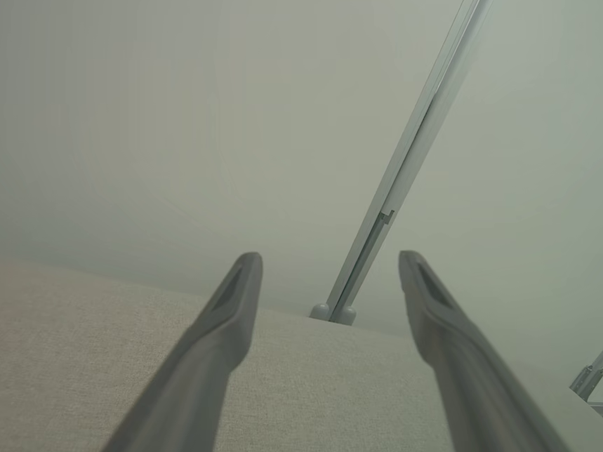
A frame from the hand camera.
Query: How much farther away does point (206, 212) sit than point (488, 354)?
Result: Point (206, 212) is farther by 61.7 cm.
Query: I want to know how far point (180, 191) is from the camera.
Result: Roughly 66.0 cm from the viewpoint.
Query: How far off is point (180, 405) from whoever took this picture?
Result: Looks like 6.3 cm.
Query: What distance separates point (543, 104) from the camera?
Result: It's about 70.7 cm away.
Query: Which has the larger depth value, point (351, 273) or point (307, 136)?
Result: It's point (351, 273).
